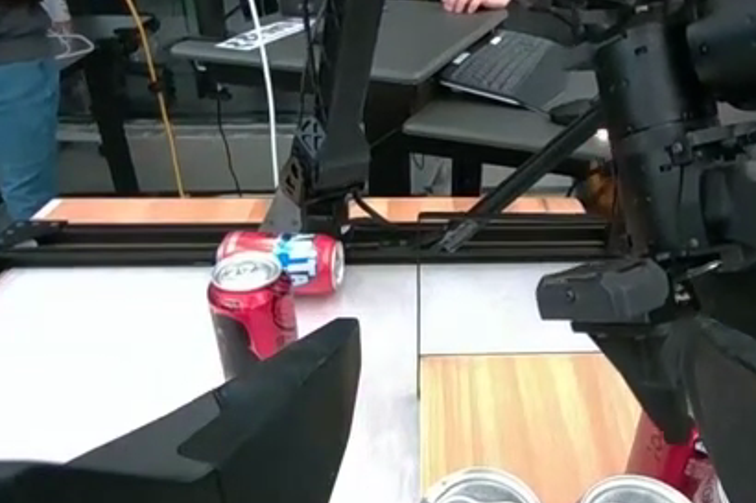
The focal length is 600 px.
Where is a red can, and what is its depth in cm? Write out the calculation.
Position in the image: (249, 290)
Edges: (214, 320), (292, 303)
Size in the image = √((292 - 214)² + (320 - 303)²) = 80 px
True size ≈ 5.9 cm
Depth = focal length · true size / size in the image = 600 · 5.9 / 80 = 44.2 cm
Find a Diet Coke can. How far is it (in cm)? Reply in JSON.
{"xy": [675, 463], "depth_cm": 32.8}
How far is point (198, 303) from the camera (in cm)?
62.7
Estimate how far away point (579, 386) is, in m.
0.484
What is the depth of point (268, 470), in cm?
6.8
